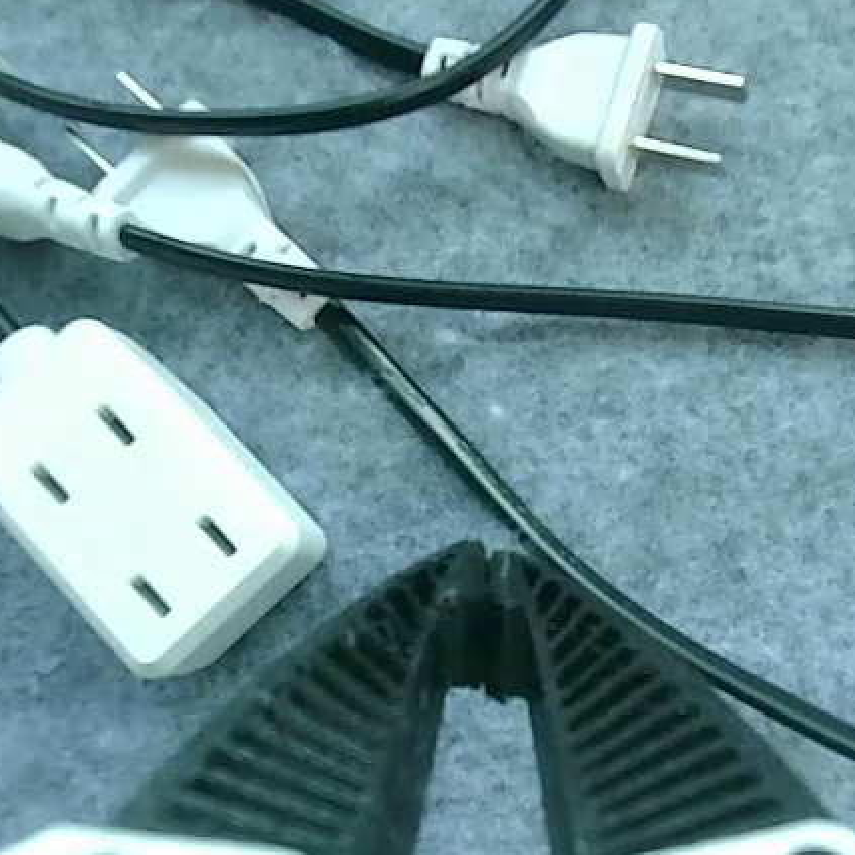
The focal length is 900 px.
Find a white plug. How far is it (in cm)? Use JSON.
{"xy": [583, 99], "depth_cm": 13.5}
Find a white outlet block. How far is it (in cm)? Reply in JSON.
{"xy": [131, 502], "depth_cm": 12.5}
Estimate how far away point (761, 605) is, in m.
0.13
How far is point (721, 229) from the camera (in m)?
0.14
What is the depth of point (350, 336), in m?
0.14
